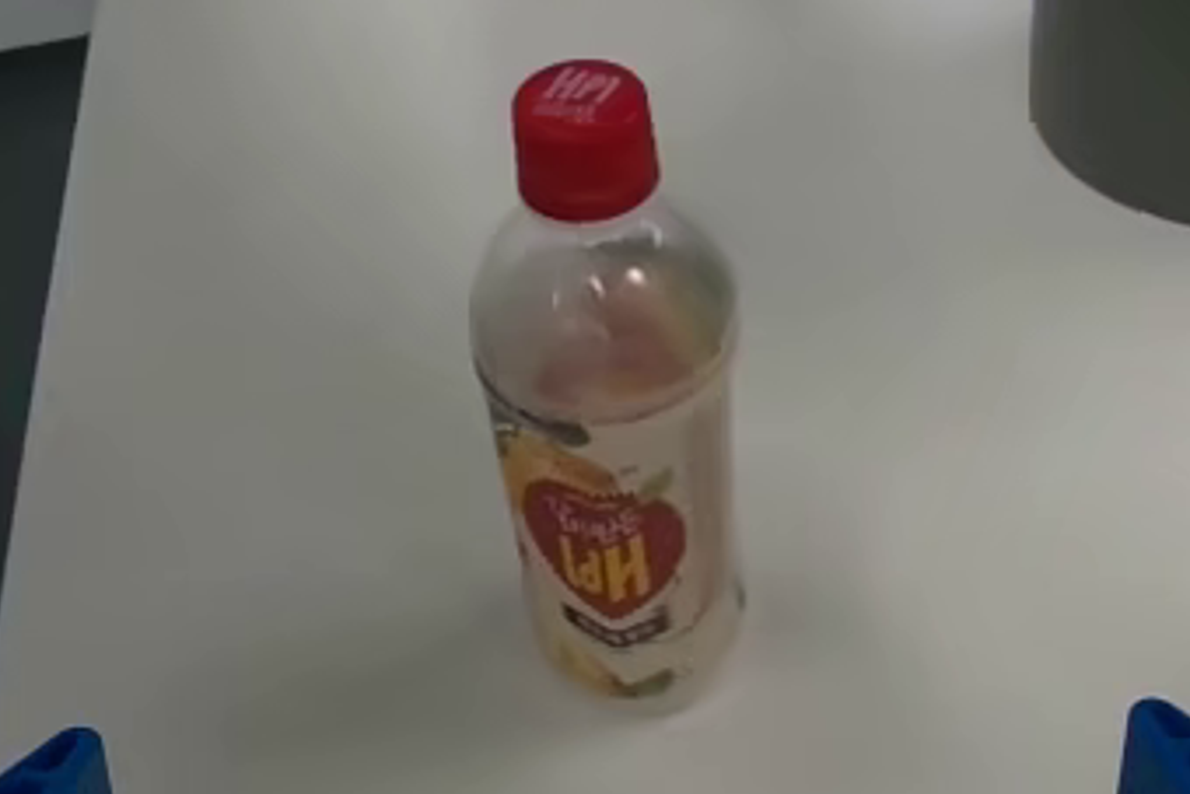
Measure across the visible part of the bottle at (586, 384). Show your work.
Real size ≈ 5.8 cm
Edges: (486, 387), (727, 382)
Size in the image = sqrt((727 - 486)^2 + (387 - 382)^2) = 241 px
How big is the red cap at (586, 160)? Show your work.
Real size ≈ 3.5 cm
Edges: (578, 60), (592, 217)
Size in the image = sqrt((592 - 578)^2 + (217 - 60)^2) = 158 px
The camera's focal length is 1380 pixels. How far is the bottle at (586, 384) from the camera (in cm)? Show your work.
Depth = focal length * real size / size in the image = 1380 * 5.8 / 241 = 33.2 cm
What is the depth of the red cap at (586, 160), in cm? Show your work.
Depth = focal length * real size / size in the image = 1380 * 3.5 / 158 = 30.6 cm
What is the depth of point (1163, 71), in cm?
51.4
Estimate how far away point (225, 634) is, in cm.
44.8
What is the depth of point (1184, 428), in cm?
48.8
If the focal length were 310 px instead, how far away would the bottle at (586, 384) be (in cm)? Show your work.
Depth = focal length * real size / size in the image = 310 * 5.8 / 241 = 7.5 cm
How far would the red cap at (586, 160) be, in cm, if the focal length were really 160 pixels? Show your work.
Depth = focal length * real size / size in the image = 160 * 3.5 / 158 = 3.5 cm
